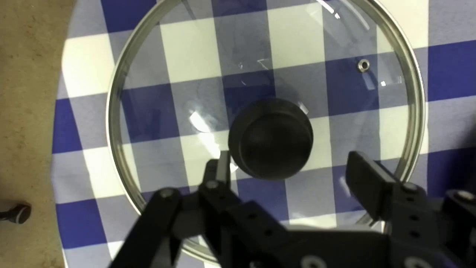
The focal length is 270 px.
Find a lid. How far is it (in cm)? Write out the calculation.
Pixel: (217, 56)
Edges: (107, 113), (424, 113)
Span in pixels = 424 - 107 = 317 px
True span ~ 25.5 cm
Distance = focal length * true span / span in pixels = 270 * 25.5 / 317 = 21.7 cm
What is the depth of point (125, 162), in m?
0.238
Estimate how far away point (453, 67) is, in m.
0.218
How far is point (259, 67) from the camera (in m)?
0.218
